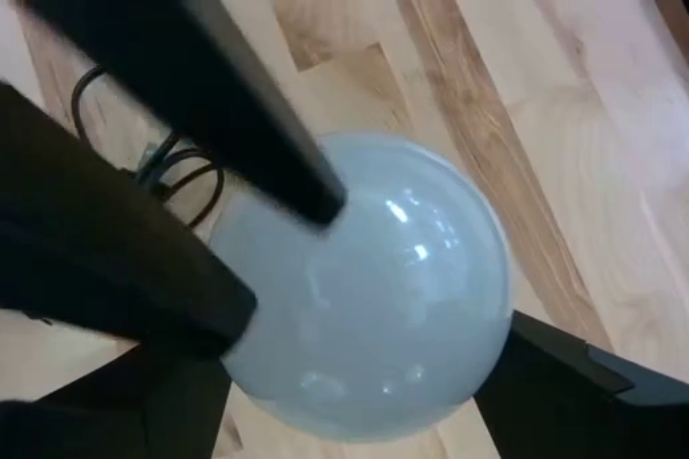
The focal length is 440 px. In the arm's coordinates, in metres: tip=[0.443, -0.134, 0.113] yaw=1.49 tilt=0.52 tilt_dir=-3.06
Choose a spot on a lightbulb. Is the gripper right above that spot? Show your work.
Lightbulb: at (365, 353)
Spot straight below the gripper: (359, 311)
Gap right in the image ≈ 0.001 m
Gap up in the image ≈ -0.006 m
Image right, in the arm's axes = (cos(yaw), sin(yaw)) = (cos(1.49), sin(1.49)) = (0.081, 0.997)
Image up, in the arm's axes = (-sin(yaw), cos(yaw)) = (-0.997, 0.081)
Move = gap right * image right + gap up * image up = 0.001 * (0.081, 0.997) + (-0.006) * (-0.997, 0.081) = (0.006, 0.001) m
Goal = tip + move = (0.443, -0.134) + (0.006, 0.001) = (0.449, -0.133) m
Distance to move = sqrt(0.006^2 + 0.001^2) = 0.006 m
Lined up (within 0.02 m)? 0.006 < 0.02, so yes
